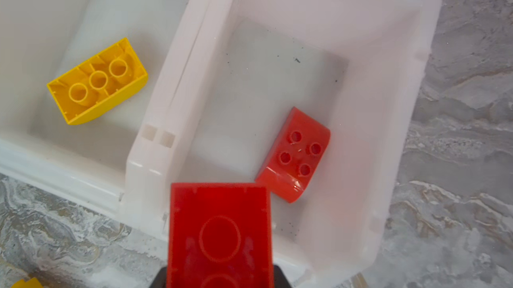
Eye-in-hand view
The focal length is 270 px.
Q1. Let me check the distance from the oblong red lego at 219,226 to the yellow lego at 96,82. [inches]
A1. 6.2 inches

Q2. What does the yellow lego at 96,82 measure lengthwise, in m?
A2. 0.064 metres

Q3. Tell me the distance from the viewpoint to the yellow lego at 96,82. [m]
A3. 0.196 metres

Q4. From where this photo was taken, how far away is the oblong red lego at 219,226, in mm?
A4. 82 millimetres

